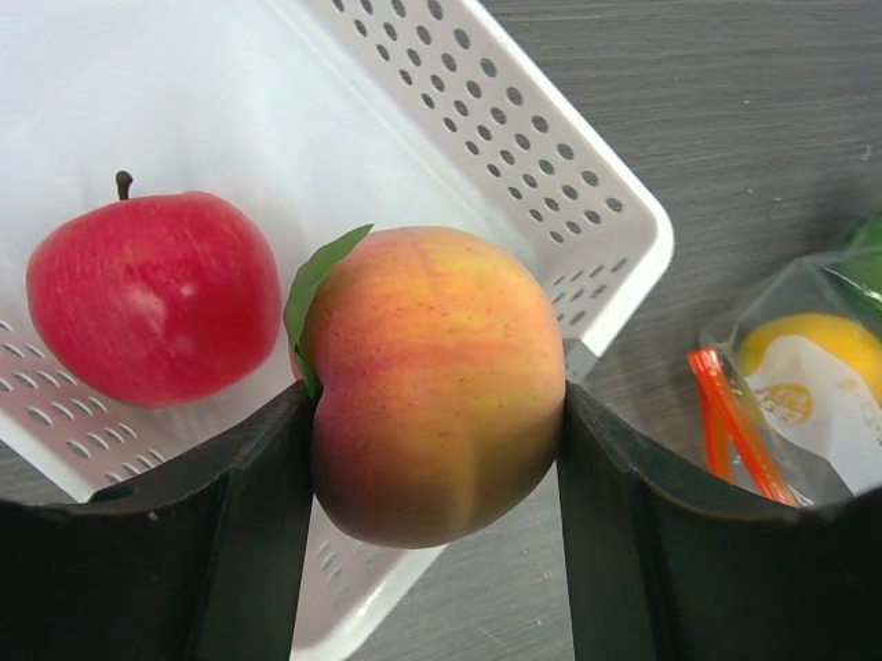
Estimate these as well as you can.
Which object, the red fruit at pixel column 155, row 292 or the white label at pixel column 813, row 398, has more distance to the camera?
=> the white label
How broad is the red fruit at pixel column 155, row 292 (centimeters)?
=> 7.6 centimeters
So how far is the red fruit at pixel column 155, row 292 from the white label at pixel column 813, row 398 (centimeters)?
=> 27.8 centimeters
